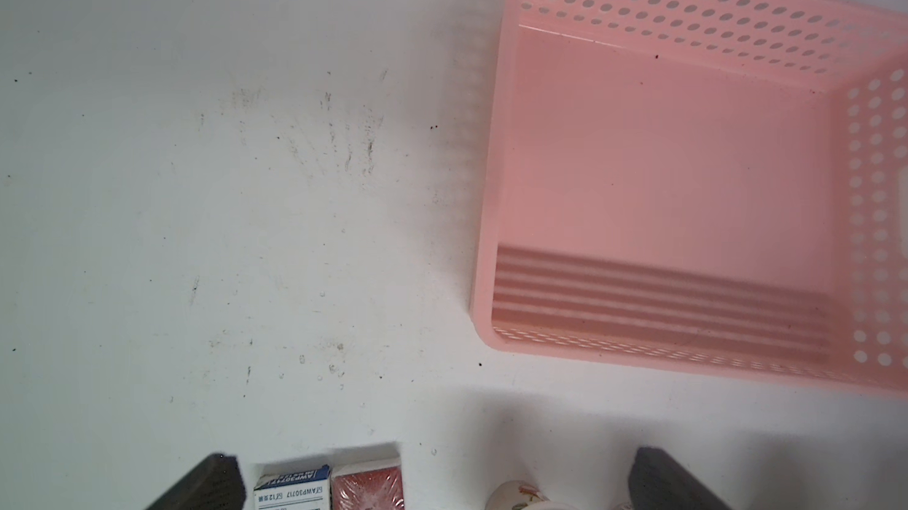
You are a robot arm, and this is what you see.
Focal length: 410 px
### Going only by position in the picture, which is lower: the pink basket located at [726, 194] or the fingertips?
the fingertips

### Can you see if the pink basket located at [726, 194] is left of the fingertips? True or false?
false

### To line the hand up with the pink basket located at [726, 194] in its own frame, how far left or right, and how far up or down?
right by 24.4 cm, down by 4.0 cm

